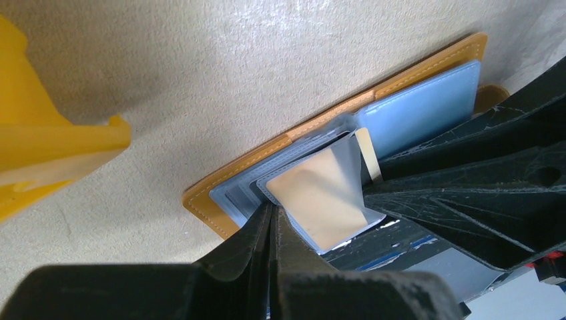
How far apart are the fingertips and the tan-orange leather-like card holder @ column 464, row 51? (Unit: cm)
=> 12.1 centimetres in a straight line.
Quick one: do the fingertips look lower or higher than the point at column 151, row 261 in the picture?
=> The fingertips are higher in the picture.
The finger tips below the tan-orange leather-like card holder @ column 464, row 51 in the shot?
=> Yes.
